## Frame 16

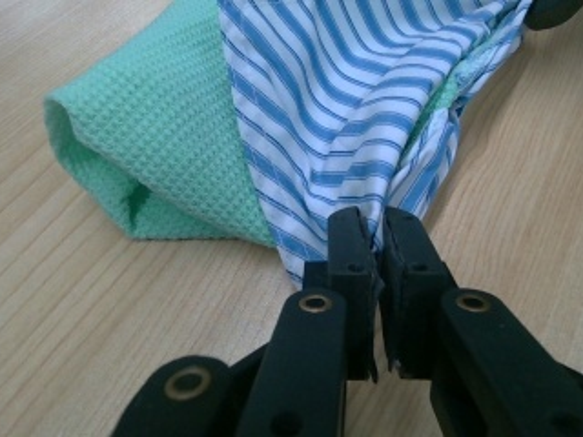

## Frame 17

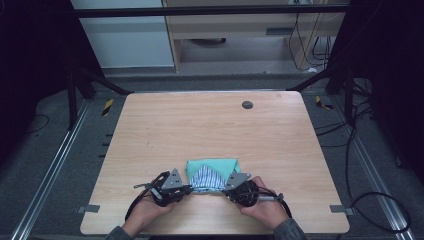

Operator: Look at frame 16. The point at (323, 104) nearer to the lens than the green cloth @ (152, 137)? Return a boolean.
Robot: false
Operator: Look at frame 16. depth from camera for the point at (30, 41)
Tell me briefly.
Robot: Depth: 19.3cm.
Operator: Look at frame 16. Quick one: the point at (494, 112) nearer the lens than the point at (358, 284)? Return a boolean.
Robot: false
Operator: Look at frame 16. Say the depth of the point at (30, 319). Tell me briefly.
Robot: Depth: 12.9cm.
